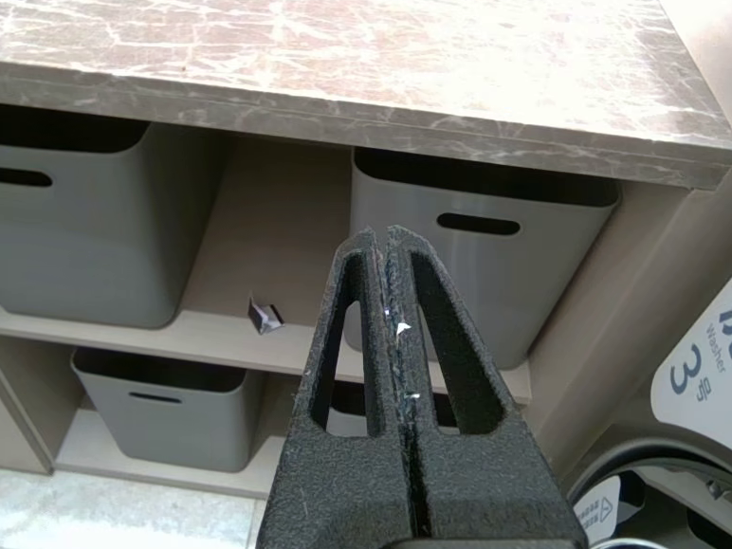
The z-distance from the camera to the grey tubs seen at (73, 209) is 60.3 cm.
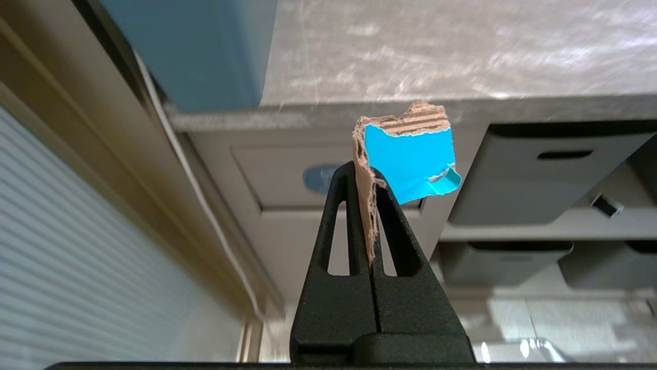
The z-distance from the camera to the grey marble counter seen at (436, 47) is 40.6 cm.
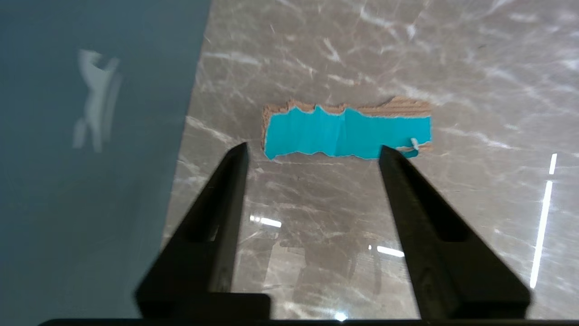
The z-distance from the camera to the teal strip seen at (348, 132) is 21.9 cm.
